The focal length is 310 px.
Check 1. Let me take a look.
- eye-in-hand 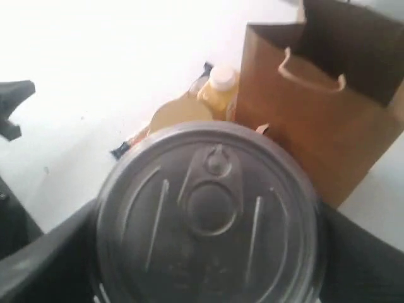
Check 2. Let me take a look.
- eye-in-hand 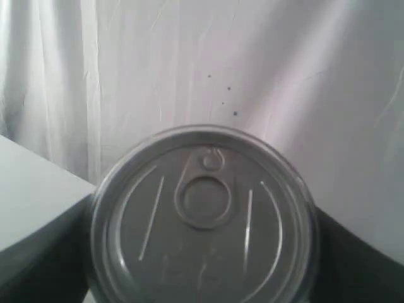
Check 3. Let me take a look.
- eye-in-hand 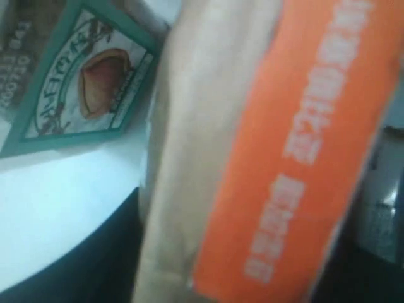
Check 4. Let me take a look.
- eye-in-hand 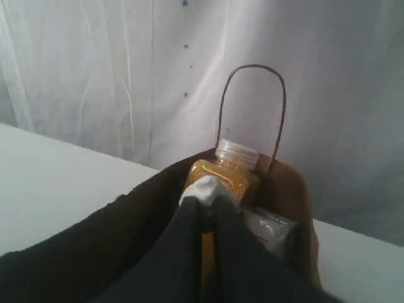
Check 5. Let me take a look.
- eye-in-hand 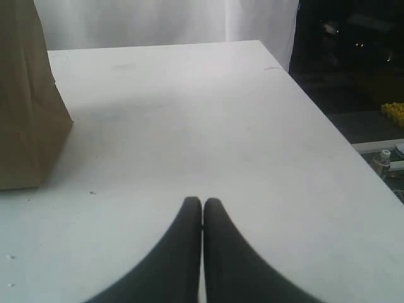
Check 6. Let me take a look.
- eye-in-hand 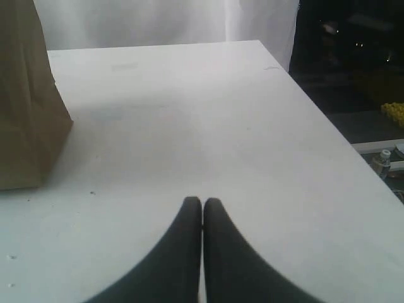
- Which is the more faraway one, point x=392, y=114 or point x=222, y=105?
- point x=392, y=114
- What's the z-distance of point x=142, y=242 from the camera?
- 29.5 cm
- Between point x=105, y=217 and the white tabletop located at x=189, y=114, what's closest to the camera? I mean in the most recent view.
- point x=105, y=217
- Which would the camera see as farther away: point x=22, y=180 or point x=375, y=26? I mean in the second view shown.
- point x=22, y=180
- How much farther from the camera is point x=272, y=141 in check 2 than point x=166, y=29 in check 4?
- 11.9 cm
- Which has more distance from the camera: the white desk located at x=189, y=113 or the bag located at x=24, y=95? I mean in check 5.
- the white desk
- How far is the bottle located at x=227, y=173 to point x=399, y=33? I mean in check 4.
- 38.9 cm
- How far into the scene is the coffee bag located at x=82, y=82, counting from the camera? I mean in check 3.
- 12.8 cm
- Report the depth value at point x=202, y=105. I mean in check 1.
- 46.1 cm
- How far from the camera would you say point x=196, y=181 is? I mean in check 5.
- 35.8 cm
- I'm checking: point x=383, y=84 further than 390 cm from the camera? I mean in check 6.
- no
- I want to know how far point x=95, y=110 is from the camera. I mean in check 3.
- 15.1 cm
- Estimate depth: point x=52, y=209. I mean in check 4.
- 53.0 cm
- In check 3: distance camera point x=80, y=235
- 22.2 cm
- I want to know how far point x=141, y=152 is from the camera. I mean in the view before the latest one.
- 40.1 cm
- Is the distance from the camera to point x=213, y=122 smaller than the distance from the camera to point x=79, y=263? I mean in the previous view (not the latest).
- no
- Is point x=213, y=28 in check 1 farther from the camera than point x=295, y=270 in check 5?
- yes
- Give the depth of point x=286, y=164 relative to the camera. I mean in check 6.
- 38.0 cm
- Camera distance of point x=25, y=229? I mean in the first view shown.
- 52.6 cm
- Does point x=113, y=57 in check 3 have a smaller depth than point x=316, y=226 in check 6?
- yes
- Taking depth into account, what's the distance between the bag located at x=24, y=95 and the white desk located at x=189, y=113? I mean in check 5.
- 22.6 cm
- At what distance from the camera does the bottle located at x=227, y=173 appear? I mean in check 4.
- 28.1 cm
